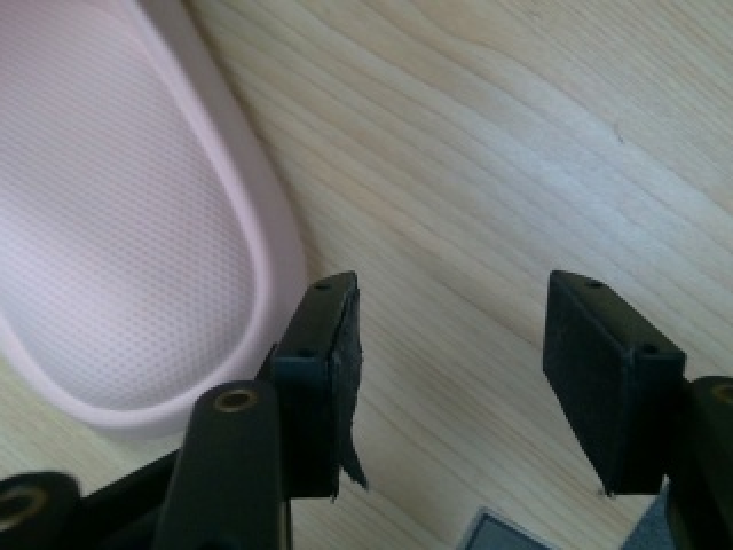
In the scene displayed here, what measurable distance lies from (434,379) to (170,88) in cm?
11.5

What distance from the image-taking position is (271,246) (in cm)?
14.1

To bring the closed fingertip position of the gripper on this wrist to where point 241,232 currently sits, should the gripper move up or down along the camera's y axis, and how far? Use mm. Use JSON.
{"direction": "up", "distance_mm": 18}

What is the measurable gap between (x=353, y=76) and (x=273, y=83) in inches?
1.06

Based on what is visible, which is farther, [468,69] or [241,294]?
[468,69]

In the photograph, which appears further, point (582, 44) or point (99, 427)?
point (582, 44)

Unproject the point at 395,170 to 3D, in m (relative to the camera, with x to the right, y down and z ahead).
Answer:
(0.010, -0.034, 0.164)

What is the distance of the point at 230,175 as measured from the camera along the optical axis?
0.463 feet

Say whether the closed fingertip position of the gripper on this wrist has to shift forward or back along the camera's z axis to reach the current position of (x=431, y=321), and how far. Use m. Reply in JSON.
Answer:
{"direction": "forward", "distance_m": 0.048}

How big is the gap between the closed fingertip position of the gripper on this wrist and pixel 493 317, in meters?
0.052

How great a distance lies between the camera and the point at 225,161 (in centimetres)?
14.1

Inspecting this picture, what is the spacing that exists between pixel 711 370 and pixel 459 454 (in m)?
0.086

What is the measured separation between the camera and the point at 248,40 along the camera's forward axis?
0.172 metres

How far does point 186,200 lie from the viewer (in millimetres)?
137

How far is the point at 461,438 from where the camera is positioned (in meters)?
0.156

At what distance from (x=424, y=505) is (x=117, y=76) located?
0.506 ft

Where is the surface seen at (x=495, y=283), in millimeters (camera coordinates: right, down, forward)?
(42, 3, 158)

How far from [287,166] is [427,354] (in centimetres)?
7.7

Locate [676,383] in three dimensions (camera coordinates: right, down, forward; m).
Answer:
(0.045, 0.016, 0.068)

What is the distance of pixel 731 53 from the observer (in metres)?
0.158

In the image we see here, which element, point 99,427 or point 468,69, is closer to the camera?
point 99,427

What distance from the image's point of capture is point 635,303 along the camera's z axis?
154mm

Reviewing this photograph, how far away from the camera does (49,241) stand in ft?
0.450

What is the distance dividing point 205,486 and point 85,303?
96 mm

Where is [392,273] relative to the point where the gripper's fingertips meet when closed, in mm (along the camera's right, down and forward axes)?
(-10, -7, 50)
